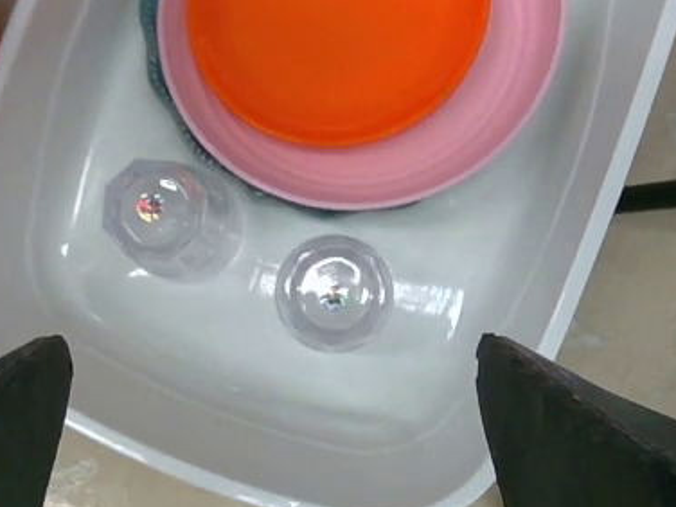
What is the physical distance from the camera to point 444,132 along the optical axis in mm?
353

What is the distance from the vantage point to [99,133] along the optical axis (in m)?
0.39

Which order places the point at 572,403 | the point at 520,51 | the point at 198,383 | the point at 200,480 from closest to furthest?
the point at 572,403
the point at 200,480
the point at 520,51
the point at 198,383

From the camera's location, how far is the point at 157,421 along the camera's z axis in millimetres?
328

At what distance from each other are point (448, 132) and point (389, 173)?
35 mm

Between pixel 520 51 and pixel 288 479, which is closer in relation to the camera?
pixel 288 479

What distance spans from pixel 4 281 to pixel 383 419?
0.681 ft

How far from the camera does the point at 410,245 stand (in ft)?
1.26

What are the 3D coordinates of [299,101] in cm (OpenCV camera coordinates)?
(-2.0, -7.6, 35.6)

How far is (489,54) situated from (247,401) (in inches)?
8.51

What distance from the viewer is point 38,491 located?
12.6cm

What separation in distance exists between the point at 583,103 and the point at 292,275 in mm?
172

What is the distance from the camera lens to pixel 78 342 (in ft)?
1.20

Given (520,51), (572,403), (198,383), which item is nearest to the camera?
(572,403)

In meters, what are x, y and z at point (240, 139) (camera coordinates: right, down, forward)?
(-0.050, -0.057, 0.353)

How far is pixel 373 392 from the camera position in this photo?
0.38 metres

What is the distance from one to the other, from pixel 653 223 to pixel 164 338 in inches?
10.60

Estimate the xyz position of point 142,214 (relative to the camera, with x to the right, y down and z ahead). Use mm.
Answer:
(-89, -18, 316)

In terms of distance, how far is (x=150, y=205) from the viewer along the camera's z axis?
0.32 m

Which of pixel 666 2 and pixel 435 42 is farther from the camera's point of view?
pixel 435 42

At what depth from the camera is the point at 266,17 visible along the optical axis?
14.22 inches

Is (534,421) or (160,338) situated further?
(160,338)

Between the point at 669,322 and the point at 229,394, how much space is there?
23.6cm
